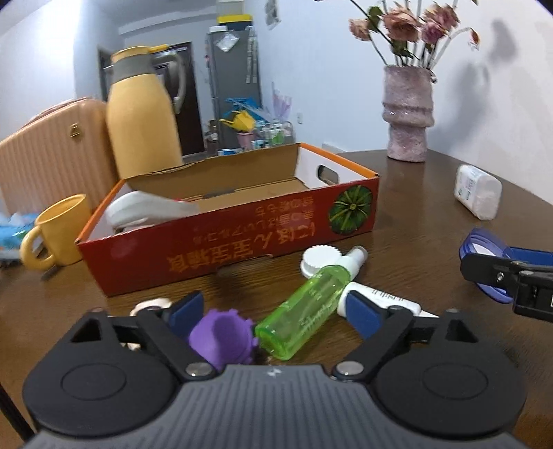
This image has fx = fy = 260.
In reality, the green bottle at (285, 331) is 30 mm wide.
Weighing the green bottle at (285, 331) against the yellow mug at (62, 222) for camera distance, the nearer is the green bottle.
